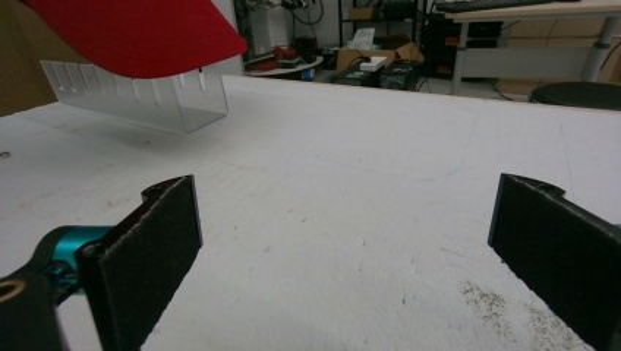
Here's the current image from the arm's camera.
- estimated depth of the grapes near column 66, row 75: not found
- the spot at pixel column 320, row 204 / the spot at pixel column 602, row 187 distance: 0.19 m
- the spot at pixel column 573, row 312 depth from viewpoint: 0.07 m
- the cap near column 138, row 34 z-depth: 0.28 m
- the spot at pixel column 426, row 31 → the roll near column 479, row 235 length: no roll in view
